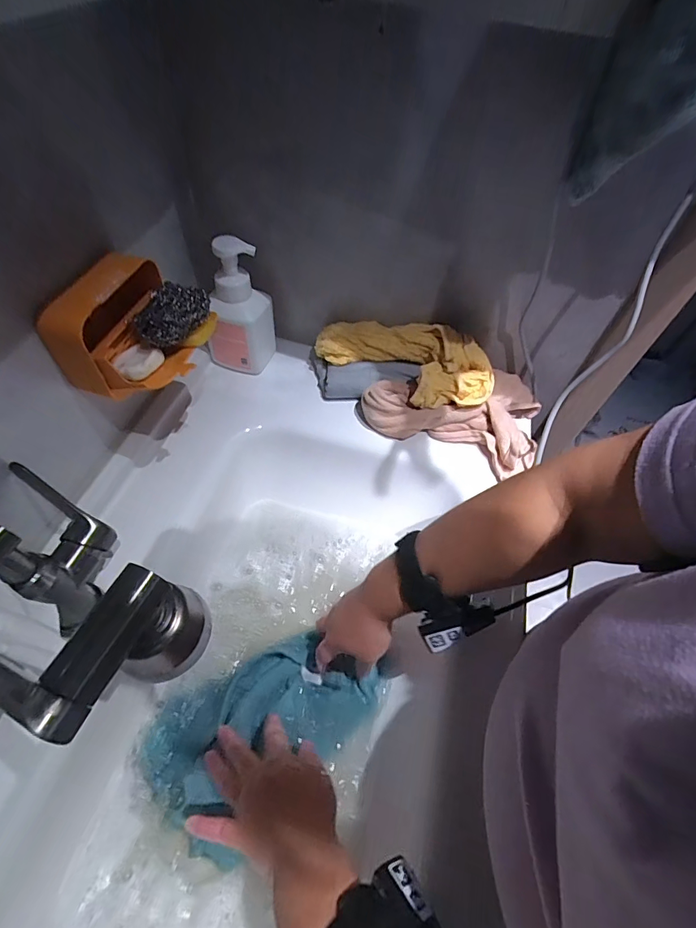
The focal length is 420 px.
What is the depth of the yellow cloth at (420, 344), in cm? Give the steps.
Edges: (317, 357), (490, 362)
Physical size: about 23.8 cm
Size in the image = sqrt((490 - 317)^2 + (362 - 357)^2) = 173 px
Depth = focal length * physical size / size in the image = 420 * 23.8 / 173 = 57.8 cm
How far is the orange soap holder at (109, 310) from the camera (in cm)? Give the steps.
Edges: (89, 268), (160, 390)
Physical size: about 13.9 cm
Size in the image = sqrt((160 - 89)^2 + (390 - 268)^2) = 141 px
Depth = focal length * physical size / size in the image = 420 * 13.9 / 141 = 41.4 cm
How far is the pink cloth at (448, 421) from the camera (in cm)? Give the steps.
Edges: (364, 392), (534, 458)
Physical size: about 25.7 cm
Size in the image = sqrt((534 - 364)^2 + (458 - 392)^2) = 182 px
Depth = focal length * physical size / size in the image = 420 * 25.7 / 182 = 59.3 cm
